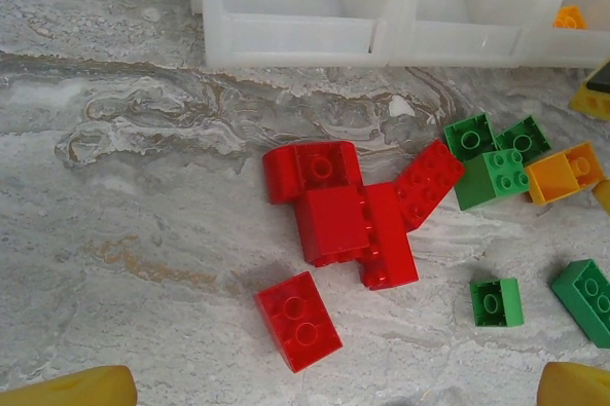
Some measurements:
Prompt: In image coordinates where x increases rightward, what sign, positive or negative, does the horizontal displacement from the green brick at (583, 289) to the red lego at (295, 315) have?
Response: negative

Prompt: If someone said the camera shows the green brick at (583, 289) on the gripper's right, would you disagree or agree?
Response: agree

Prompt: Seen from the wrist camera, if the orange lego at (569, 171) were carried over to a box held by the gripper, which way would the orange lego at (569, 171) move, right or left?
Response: left

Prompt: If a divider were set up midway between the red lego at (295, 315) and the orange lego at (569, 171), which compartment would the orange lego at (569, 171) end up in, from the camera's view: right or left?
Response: right

